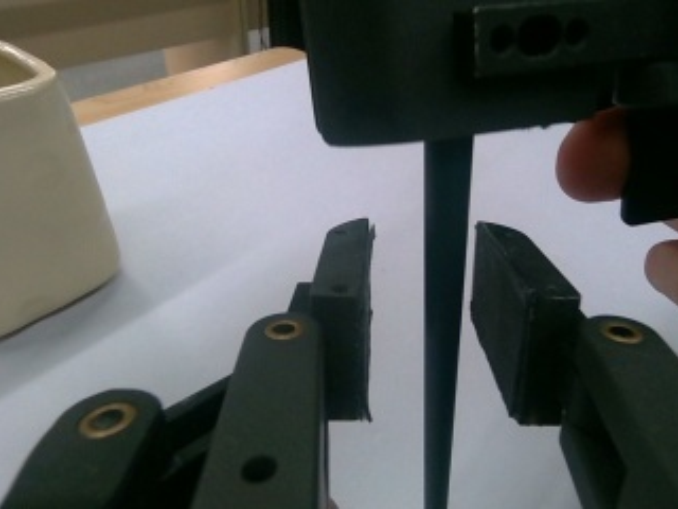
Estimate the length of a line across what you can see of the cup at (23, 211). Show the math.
Physical size ~ 12.1 cm
Endpoints: (23, 54), (23, 327)
Apparent size = 327 - 54 = 273 px
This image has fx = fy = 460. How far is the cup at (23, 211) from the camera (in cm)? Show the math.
Distance from the camera = focal length * physical size / apparent size = 460 * 12.1 / 273 = 20.4 cm
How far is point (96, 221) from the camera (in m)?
0.22
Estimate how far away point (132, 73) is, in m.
2.06
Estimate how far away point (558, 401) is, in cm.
8.1
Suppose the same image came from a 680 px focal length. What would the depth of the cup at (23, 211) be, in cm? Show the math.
Distance from the camera = focal length * physical size / apparent size = 680 * 12.1 / 273 = 30.1 cm
